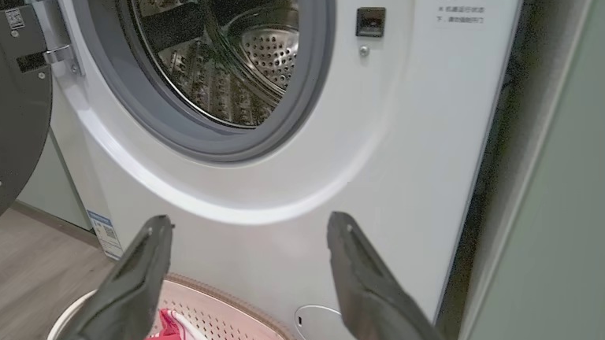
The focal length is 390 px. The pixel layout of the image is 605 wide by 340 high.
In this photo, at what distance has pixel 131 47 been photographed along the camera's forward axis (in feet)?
1.676

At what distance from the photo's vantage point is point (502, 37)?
0.273 m

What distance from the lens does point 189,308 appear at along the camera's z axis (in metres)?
0.544

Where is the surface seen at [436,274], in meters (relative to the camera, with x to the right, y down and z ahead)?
(0.130, 0.104, 0.402)

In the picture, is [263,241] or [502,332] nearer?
[502,332]

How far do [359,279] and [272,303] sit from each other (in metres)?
0.505

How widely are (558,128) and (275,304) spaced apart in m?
0.407

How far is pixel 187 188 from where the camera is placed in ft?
1.742

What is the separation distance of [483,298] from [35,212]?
1.023 m

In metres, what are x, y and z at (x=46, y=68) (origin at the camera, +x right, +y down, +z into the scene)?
(-0.340, -0.136, 0.463)

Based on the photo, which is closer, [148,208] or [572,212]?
[572,212]

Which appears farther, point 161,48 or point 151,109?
point 161,48

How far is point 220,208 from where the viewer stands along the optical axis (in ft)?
1.695

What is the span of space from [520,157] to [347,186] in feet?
0.470

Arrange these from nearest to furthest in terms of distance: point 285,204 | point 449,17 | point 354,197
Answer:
point 449,17
point 354,197
point 285,204

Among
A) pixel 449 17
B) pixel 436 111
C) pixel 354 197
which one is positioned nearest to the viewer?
pixel 449 17

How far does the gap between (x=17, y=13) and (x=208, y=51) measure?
0.342 meters

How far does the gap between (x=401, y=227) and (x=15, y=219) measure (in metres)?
0.982

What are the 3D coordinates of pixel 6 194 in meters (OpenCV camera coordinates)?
(-0.398, 0.035, 0.463)

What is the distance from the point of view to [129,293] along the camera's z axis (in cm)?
7.2

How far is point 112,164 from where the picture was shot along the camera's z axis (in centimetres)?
55.5

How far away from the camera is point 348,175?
1.274 feet

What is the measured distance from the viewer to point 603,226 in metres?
0.319
